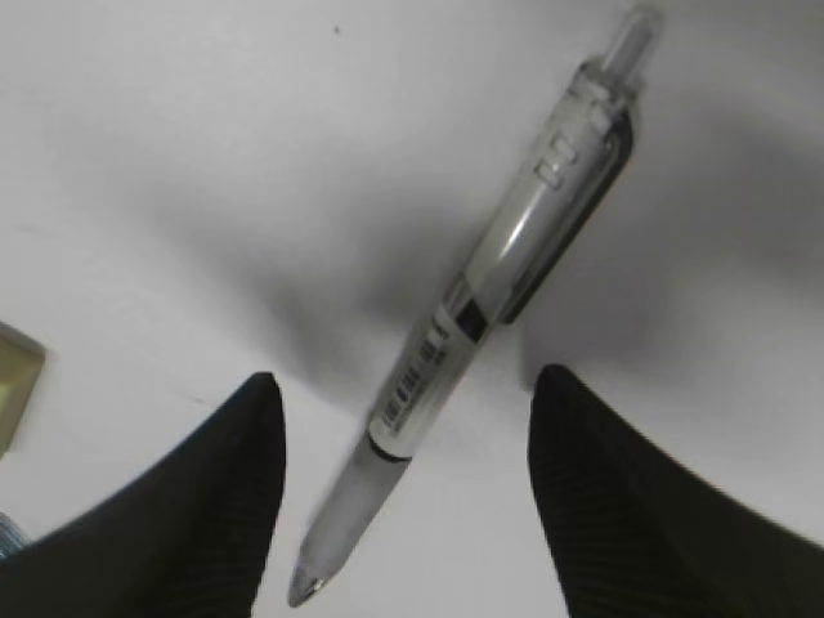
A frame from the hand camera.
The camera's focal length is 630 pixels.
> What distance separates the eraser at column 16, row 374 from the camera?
13.3 centimetres
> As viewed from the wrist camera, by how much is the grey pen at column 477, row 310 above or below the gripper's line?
2.0 centimetres up
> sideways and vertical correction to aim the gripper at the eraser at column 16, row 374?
8.1 centimetres left, then 0.2 centimetres up
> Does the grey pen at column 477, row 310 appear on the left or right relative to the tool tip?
right
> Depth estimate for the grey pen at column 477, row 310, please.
11.8 centimetres
